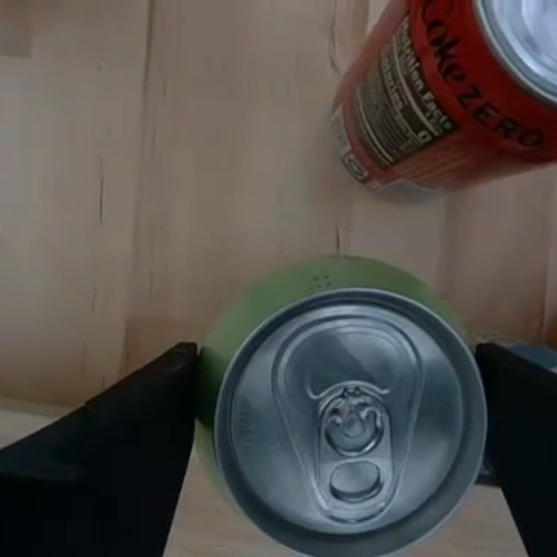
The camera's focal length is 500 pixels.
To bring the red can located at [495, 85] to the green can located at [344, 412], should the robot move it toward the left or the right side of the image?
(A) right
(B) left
(B) left
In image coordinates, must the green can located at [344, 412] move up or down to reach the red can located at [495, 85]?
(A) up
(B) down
(A) up
